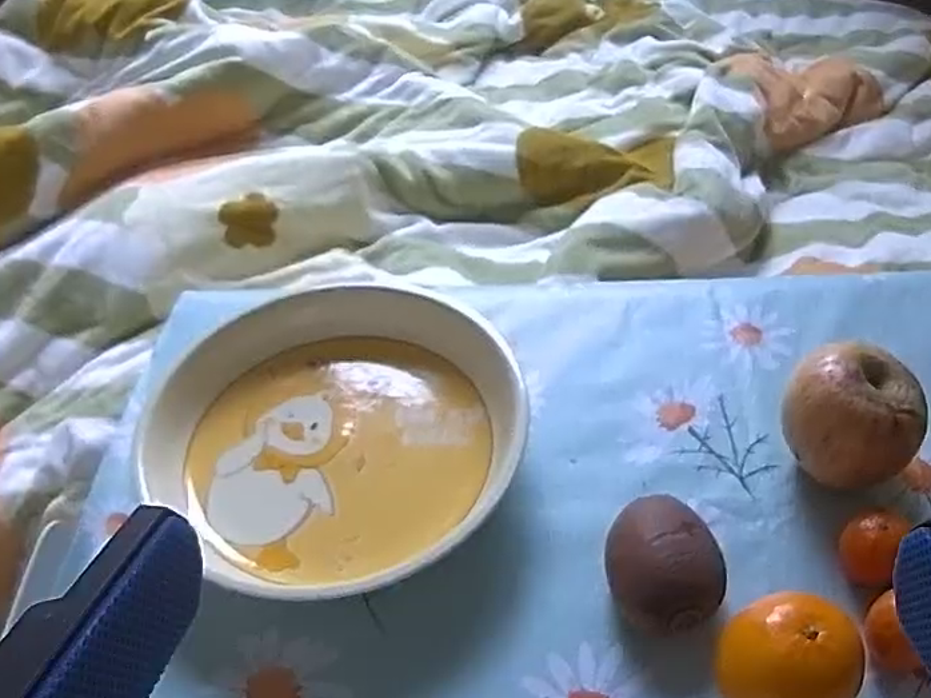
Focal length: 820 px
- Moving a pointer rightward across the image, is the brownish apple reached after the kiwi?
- Yes.
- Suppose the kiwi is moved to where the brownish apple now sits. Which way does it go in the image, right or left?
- Right.
